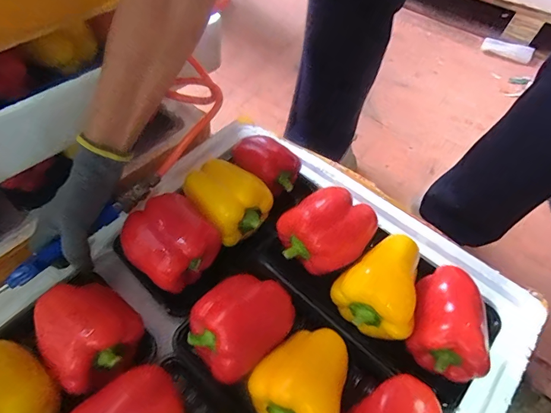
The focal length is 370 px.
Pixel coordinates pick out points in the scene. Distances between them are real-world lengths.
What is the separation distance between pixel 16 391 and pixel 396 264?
14.21 inches

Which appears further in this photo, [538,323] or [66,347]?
[538,323]

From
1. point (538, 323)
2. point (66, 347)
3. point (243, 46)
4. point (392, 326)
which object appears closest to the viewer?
point (66, 347)

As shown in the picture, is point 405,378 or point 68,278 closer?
point 405,378

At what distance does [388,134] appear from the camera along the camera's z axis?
0.940 meters

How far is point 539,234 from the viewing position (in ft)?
2.582

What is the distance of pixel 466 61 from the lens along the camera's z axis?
3.659 ft

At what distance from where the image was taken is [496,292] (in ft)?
1.431

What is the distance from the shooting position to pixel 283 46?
1.110m

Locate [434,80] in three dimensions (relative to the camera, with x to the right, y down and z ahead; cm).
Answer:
(43.5, -34.6, 105.8)

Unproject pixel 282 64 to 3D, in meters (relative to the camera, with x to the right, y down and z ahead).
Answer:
(0.018, -0.404, 1.057)

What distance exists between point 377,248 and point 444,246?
0.356 feet

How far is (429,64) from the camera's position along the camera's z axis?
1100 mm

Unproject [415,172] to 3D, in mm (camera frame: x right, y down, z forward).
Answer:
(314, -77, 868)

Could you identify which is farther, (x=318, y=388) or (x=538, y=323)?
(x=538, y=323)

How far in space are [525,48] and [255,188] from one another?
1101mm

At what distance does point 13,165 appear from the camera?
1.167ft

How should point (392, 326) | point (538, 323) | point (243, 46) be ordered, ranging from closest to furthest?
point (392, 326), point (538, 323), point (243, 46)

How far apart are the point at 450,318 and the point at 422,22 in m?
1.075

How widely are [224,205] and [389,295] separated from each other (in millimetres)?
194

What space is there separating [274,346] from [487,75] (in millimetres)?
1064

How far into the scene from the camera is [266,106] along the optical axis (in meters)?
0.938

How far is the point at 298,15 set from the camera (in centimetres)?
130.1
